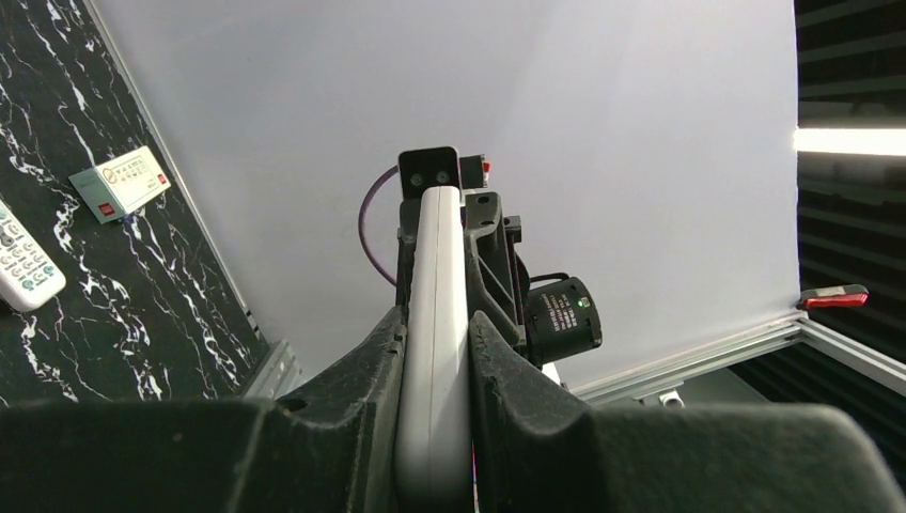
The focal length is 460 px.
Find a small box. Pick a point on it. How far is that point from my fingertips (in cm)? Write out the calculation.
Where the fingertips would meet: pixel (437, 316), depth ~ 14.9 cm
Small box: pixel (121, 184), depth ~ 49.5 cm
Ahead = object depth - fingertip depth = 49.5 - 14.9 = 34.6 cm
Right of the fingertips ~ -34.8 cm
Down from the fingertips ~ -10.1 cm
Total distance = sqrt(ahead**2 + right**2 + down**2) = sqrt(34.6**2 + (-34.8)**2 + (-10.1)**2) = 50.1 cm
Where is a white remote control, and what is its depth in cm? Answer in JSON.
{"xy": [32, 280], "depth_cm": 36.8}
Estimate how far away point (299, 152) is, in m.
0.73
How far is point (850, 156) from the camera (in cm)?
214.0
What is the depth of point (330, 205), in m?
0.76
